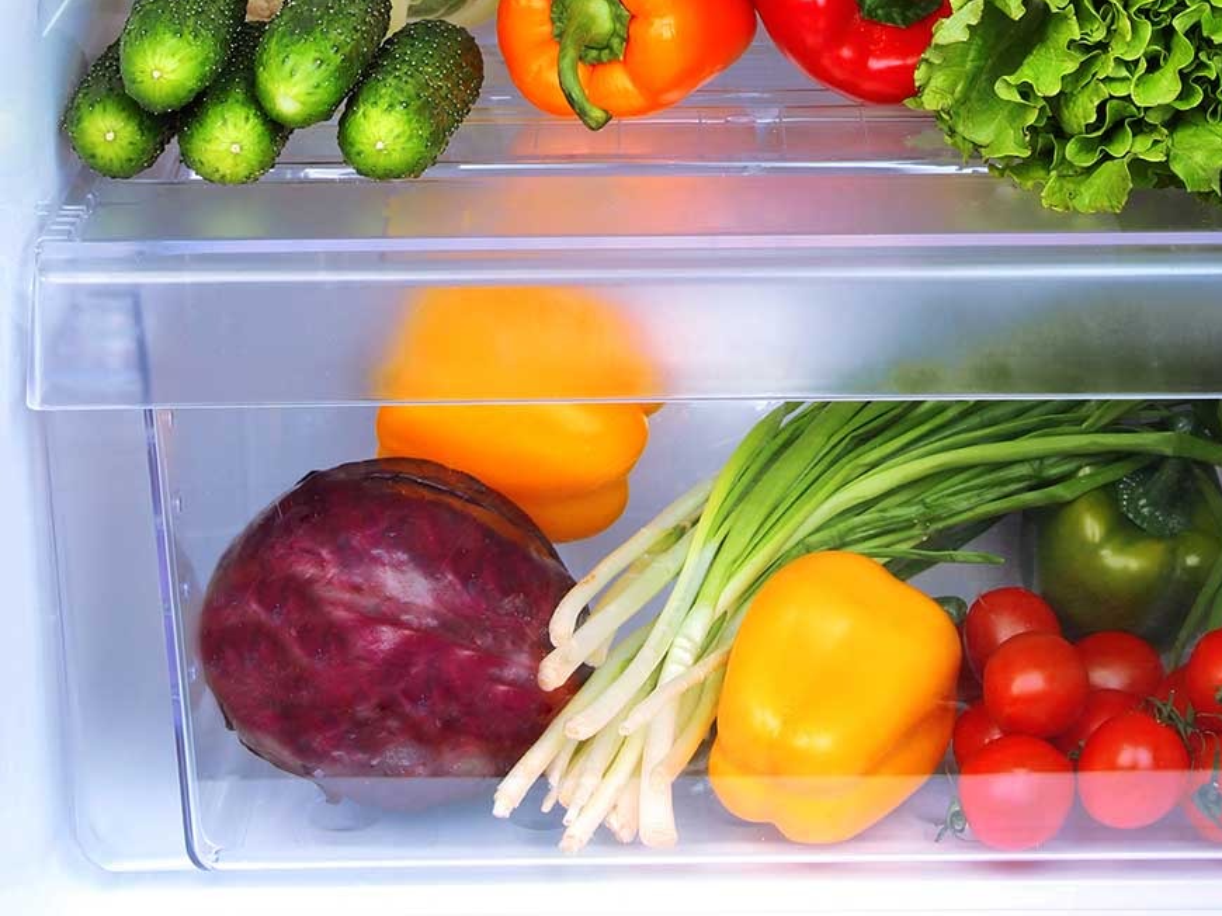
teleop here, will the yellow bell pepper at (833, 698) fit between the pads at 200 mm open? yes
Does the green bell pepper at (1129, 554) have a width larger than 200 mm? no
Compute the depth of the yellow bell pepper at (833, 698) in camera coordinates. 865 mm
